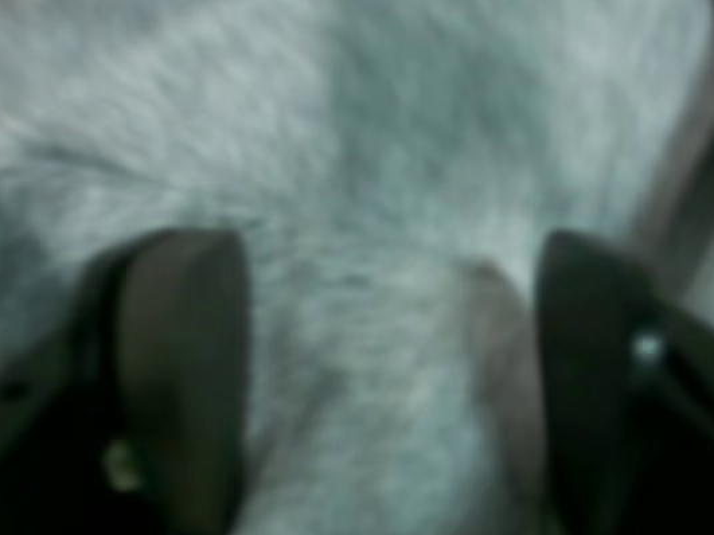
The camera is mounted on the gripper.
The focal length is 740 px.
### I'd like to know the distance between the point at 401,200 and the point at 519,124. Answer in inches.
approximately 1.0 inches

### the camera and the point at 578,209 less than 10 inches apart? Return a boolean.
true

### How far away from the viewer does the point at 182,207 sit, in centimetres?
approximately 12.0 centimetres

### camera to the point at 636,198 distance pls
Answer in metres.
approximately 0.127 metres

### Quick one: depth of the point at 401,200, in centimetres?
approximately 12.4 centimetres

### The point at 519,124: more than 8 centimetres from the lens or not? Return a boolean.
true

